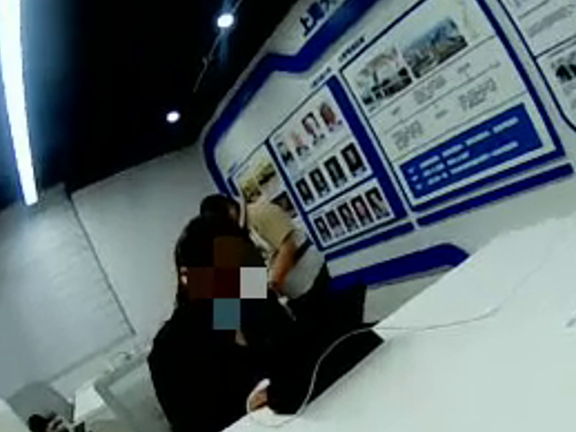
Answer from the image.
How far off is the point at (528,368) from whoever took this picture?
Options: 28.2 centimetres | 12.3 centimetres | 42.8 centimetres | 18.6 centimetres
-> 42.8 centimetres
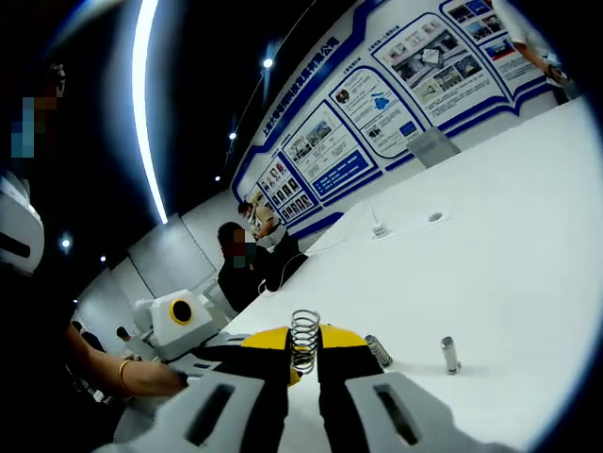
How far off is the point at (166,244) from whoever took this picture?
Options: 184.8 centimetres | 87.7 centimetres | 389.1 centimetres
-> 389.1 centimetres
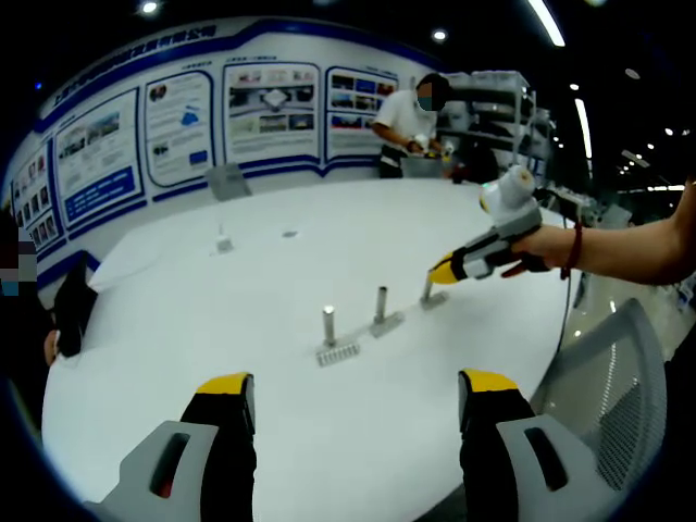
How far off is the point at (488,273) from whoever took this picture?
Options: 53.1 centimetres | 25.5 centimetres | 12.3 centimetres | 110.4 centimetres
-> 25.5 centimetres
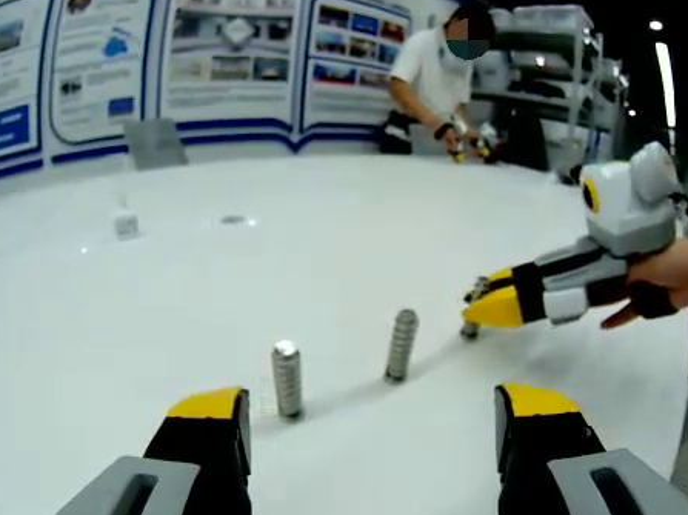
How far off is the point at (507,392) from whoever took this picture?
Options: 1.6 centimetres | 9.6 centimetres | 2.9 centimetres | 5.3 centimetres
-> 9.6 centimetres
